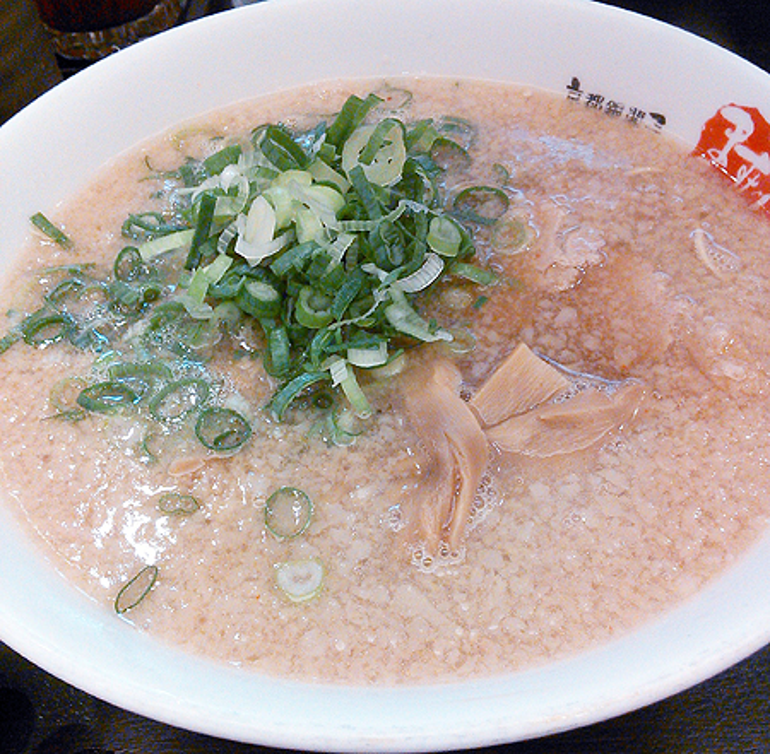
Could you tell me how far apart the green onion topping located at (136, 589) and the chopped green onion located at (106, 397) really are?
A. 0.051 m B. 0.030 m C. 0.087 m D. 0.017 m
A. 0.051 m
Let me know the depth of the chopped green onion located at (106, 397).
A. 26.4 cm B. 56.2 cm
A. 26.4 cm
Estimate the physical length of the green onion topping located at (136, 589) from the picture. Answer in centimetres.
1.3 cm
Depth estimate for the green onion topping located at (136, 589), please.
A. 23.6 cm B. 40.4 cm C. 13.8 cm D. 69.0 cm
A. 23.6 cm
